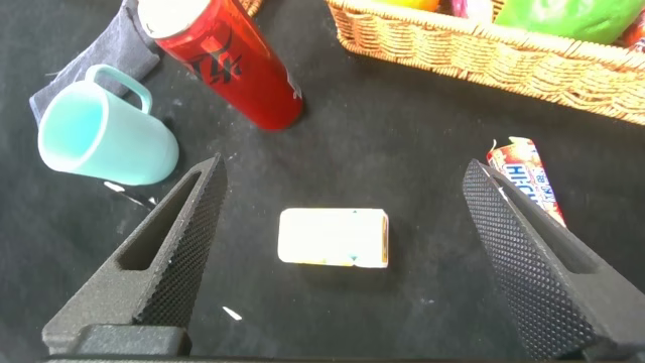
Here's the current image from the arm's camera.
Query: Give me the depth of the spot at pixel (283,144). In cm, please. No need to be exact.
Result: 31
Query: Any idea how far the spot at pixel (127,334) is from the carton at pixel (333,239) (cm)? No need to be exact.
Result: 18
Query: I'm trying to tell which is farther from the camera, the carton at pixel (333,239) or the spot at pixel (127,334).
Result: carton at pixel (333,239)
Query: I'd like the distance from the camera to the spot at pixel (66,34). In cm, please. No need to be exact.
Result: 47
Query: How far from the camera would you say the spot at pixel (250,45) is (cm)? No need to be exact.
Result: 22
